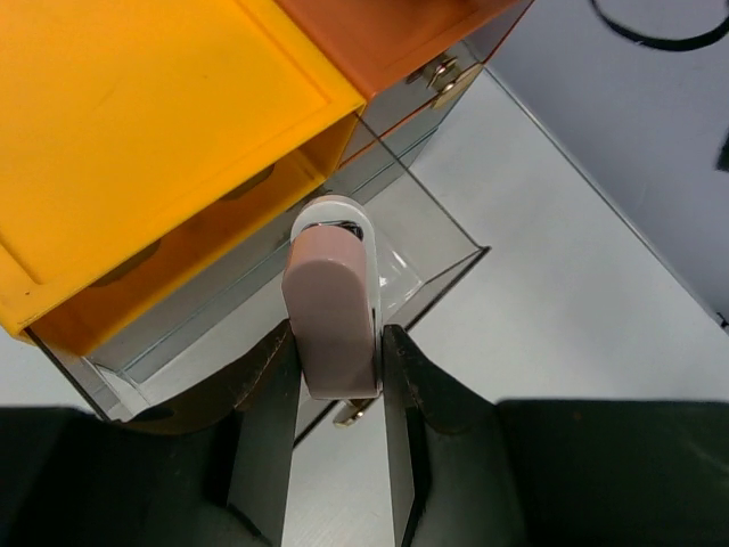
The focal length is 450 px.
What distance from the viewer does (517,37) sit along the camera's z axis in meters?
0.560

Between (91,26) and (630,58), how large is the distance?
0.543m

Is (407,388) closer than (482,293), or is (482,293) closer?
(407,388)

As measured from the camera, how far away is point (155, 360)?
31.8 cm

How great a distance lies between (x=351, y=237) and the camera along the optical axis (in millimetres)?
123

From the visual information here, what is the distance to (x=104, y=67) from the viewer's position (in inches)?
6.51

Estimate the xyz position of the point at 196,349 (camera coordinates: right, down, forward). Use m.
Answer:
(-0.136, 0.057, 0.370)

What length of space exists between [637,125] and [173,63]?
0.555 meters

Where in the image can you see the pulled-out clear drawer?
(426, 228)

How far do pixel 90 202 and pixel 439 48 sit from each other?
17.7 cm

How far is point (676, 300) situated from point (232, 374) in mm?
630

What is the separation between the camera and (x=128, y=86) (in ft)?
0.545

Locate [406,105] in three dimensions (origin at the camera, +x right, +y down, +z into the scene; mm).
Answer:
(27, -104, 263)

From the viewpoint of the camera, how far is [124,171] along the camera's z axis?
6.19 inches

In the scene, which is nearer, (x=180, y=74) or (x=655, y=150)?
(x=180, y=74)

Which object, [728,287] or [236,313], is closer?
[236,313]

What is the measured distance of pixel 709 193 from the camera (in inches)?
20.79

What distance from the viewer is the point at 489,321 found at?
46.3 centimetres

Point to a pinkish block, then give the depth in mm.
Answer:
[329,302], 118 mm
